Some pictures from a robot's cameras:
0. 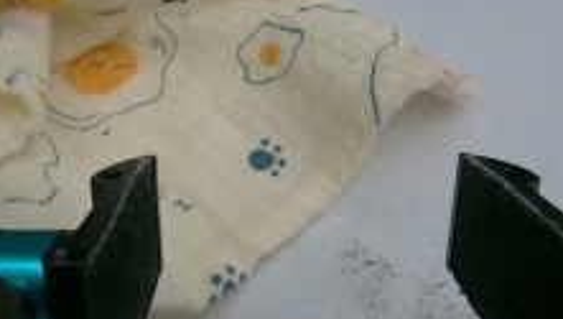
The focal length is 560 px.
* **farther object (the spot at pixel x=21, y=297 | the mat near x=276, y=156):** the mat near x=276, y=156
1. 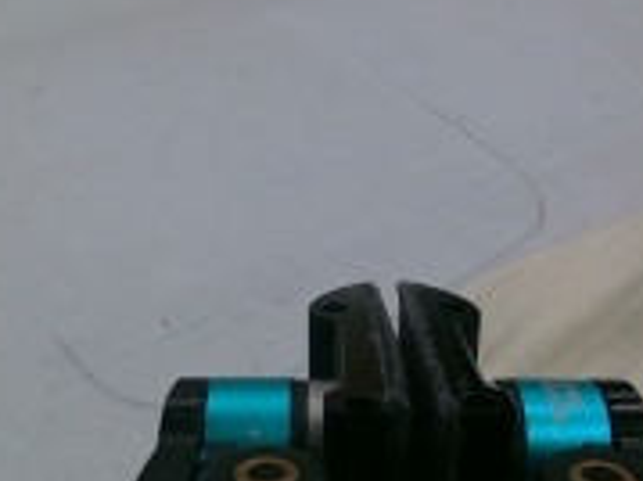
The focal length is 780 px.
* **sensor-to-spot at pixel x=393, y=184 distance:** 23.1 cm
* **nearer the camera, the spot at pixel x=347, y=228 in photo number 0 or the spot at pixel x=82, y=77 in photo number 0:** the spot at pixel x=347, y=228 in photo number 0
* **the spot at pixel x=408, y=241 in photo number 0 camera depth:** 18.9 cm
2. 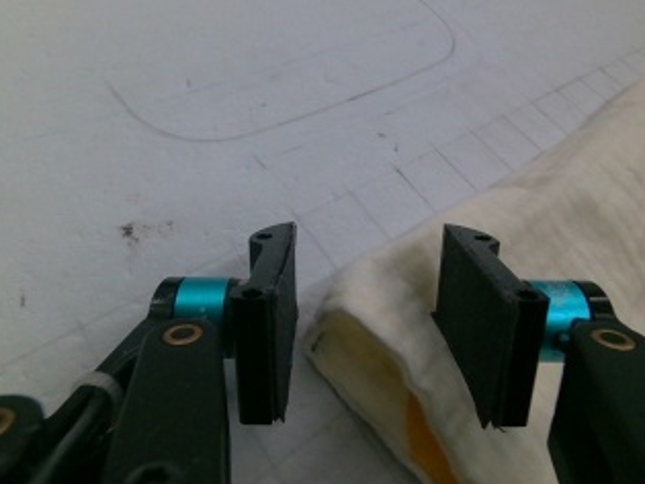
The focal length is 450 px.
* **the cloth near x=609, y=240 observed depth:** 12.9 cm
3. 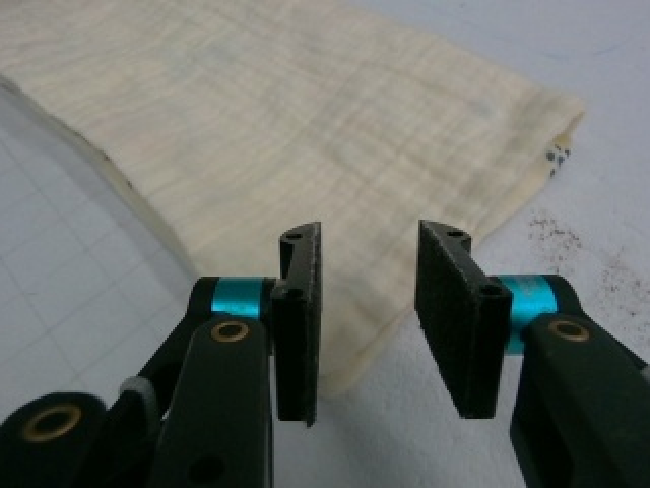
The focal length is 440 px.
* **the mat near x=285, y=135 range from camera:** 18.1 cm
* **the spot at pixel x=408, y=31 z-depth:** 18.5 cm
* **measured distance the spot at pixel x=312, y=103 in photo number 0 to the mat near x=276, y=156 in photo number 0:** 2.5 cm
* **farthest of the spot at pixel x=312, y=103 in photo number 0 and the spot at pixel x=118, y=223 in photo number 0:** the spot at pixel x=312, y=103 in photo number 0
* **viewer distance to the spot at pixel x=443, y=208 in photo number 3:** 15.2 cm
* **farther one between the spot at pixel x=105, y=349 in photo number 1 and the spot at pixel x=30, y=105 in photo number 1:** the spot at pixel x=30, y=105 in photo number 1
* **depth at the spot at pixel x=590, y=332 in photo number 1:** 19.2 cm
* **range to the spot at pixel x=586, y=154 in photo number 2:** 15.3 cm
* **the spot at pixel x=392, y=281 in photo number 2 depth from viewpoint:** 9.6 cm
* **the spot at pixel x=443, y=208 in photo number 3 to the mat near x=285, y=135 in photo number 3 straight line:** 7.2 cm
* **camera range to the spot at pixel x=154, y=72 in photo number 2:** 14.4 cm
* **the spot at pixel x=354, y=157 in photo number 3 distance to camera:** 17.2 cm
